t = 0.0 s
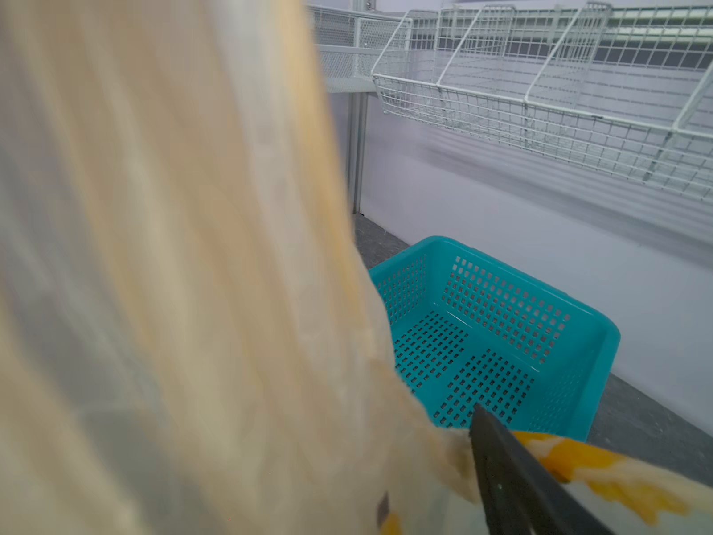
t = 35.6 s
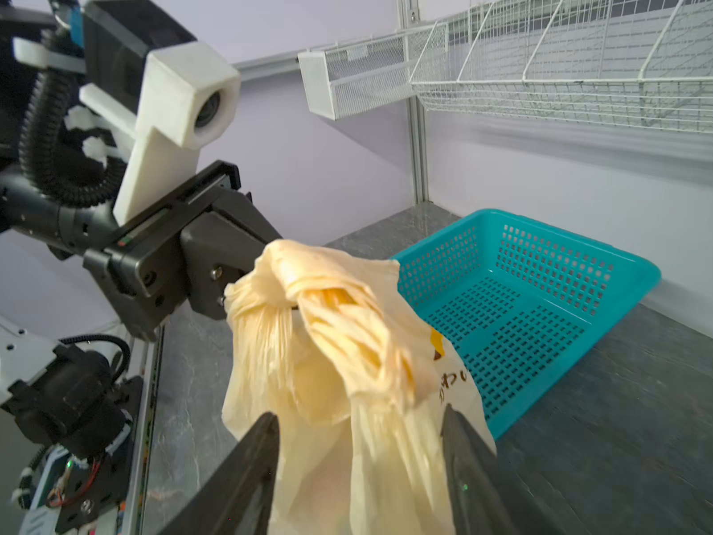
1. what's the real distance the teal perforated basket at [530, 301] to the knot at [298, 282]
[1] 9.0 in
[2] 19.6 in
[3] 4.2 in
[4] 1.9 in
2
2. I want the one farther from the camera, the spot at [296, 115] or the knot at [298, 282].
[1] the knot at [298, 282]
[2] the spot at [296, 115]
2
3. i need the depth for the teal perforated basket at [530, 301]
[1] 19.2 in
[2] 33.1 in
1
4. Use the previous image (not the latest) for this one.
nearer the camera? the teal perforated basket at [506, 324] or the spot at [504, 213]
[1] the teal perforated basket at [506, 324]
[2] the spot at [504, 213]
1
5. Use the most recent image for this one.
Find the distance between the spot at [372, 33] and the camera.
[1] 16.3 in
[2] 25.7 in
2
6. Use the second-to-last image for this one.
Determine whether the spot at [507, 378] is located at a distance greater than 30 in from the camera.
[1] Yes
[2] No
2
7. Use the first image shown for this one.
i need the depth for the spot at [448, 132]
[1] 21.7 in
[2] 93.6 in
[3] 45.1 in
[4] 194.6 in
1
